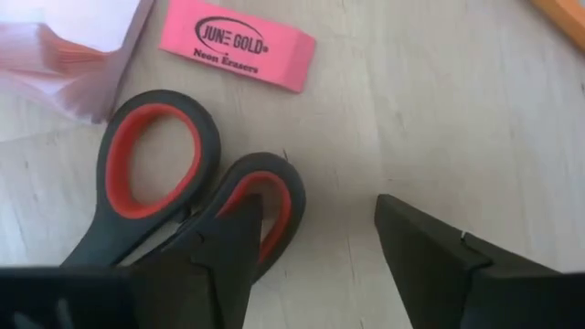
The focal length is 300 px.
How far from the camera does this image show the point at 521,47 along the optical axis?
9.0 cm

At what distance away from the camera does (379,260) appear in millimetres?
101

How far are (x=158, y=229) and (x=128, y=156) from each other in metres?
0.03

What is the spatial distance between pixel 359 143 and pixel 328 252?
39mm

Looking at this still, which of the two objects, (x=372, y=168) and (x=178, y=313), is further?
(x=372, y=168)

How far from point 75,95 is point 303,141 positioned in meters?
0.07

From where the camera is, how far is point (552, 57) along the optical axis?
0.297 feet

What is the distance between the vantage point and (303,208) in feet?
0.32

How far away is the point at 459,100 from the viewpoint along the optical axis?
0.09 metres

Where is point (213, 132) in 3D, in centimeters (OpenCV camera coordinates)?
(-2.4, -0.9, 9.1)

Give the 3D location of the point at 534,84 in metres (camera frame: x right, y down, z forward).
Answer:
(0.076, -0.025, 0.092)

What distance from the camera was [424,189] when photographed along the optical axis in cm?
9.7

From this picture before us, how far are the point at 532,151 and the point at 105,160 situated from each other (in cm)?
13.6

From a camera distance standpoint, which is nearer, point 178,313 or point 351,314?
point 178,313

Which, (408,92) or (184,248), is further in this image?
(408,92)

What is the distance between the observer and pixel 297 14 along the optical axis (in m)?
0.09

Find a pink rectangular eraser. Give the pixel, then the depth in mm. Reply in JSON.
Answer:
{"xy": [239, 45], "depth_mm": 85}

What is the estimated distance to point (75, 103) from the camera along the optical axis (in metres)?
0.09
